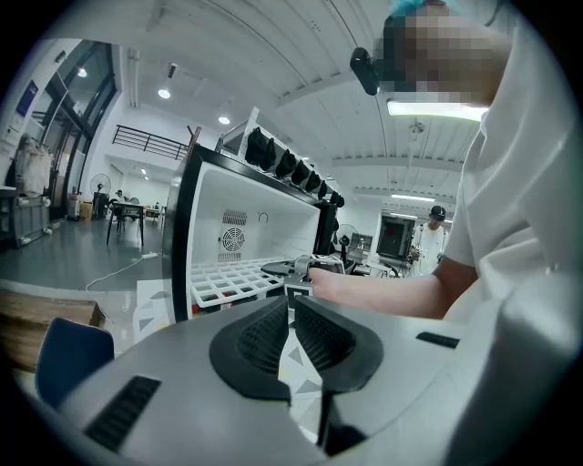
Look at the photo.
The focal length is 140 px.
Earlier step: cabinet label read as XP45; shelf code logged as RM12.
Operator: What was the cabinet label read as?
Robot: The cabinet label was read as XP45.
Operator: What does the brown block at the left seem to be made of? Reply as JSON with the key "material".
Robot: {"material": "wood"}
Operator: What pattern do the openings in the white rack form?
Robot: The openings in the white rack form a grid.
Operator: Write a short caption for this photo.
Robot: A person in a white shirt reaches toward an open white-lined cabinet in a bright, spacious workroom.
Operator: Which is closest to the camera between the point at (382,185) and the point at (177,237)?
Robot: the point at (177,237)
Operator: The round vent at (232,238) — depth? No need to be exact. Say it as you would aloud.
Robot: four hundred forty-two millimetres
